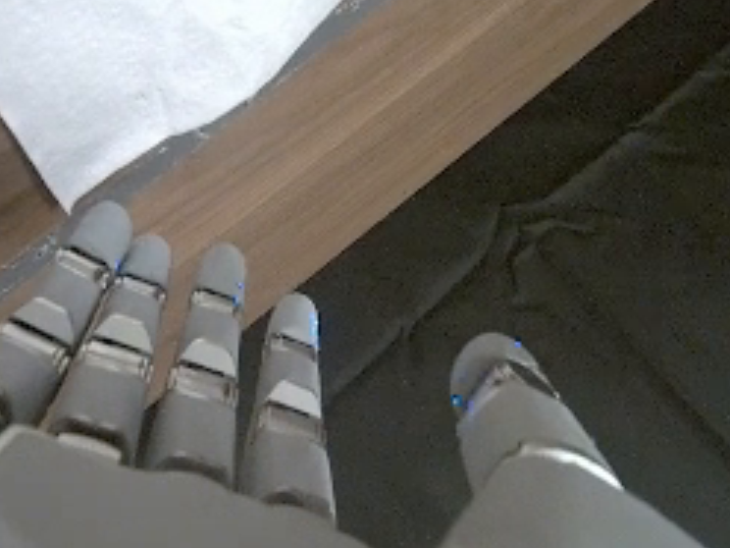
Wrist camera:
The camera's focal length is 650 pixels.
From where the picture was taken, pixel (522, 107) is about 58.9 cm away.
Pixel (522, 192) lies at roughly 55.9 cm from the camera.
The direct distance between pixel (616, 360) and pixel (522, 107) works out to 20.8 cm.
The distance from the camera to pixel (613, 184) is 56.6 cm.
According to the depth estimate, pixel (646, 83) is 60.3 cm from the camera.
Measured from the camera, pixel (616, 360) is 51.6 cm away.
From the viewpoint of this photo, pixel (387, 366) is 50.4 cm away.
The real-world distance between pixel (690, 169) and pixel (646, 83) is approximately 7.9 cm.
